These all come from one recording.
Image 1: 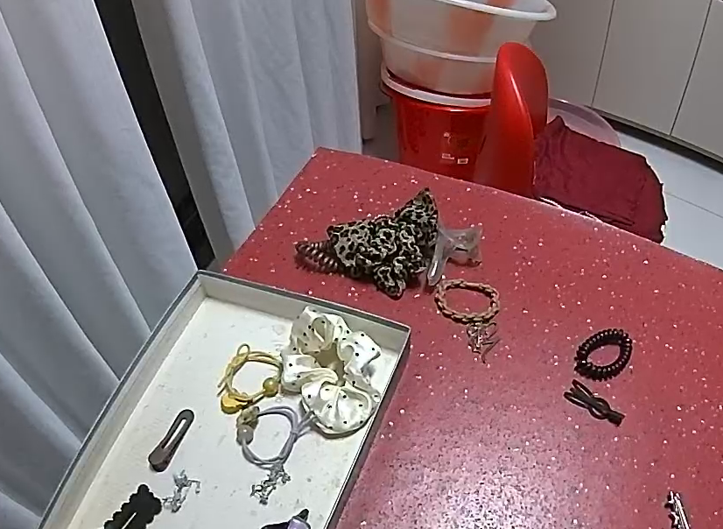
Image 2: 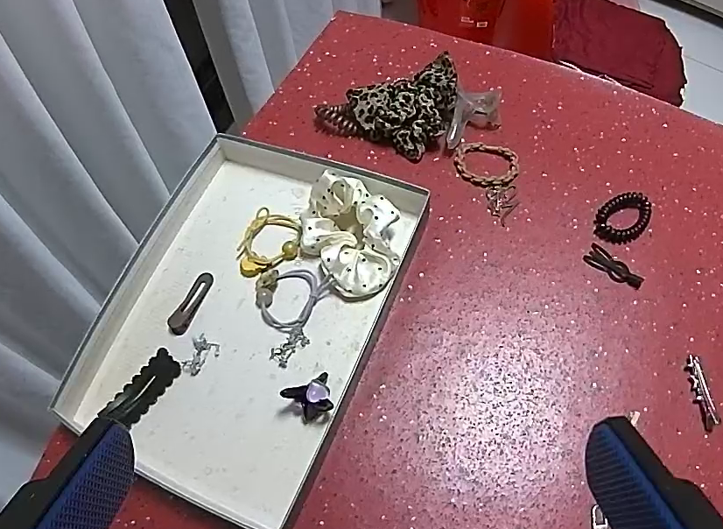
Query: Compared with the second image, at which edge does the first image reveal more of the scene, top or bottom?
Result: top
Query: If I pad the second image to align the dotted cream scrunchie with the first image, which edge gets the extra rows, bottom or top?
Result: top
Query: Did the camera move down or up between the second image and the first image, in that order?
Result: up
